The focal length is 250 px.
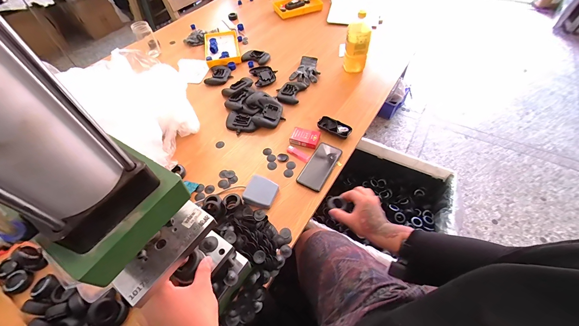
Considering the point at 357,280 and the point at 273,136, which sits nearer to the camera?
the point at 357,280

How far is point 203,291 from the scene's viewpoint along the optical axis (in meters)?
0.38

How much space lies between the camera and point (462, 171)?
1.55 metres

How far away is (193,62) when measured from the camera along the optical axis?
3.798 ft

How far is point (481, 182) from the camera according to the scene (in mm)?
1464

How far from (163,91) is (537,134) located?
2177 millimetres

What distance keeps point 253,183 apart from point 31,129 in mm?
537

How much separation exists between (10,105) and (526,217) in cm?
187.5

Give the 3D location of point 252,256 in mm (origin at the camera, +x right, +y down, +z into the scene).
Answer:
(-84, 216, 581)

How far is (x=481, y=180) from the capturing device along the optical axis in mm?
1468

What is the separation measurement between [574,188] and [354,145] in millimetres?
1520

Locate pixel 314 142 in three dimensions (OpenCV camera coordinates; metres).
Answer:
(0.078, -0.063, 0.782)

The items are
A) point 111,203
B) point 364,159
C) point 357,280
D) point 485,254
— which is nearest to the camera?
point 111,203

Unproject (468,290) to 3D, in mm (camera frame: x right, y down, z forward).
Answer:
(208, 147, 291)

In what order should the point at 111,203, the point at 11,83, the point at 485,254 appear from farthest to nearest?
the point at 485,254
the point at 111,203
the point at 11,83

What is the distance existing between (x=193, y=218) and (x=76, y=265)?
15.7 centimetres

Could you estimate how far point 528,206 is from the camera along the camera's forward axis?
4.485 feet

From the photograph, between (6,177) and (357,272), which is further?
(357,272)

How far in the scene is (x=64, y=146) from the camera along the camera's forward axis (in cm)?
18.5

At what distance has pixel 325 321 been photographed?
1.982 ft

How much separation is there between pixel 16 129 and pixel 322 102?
105.3cm

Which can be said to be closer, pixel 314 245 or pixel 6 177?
pixel 6 177

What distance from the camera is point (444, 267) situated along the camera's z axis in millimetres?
493
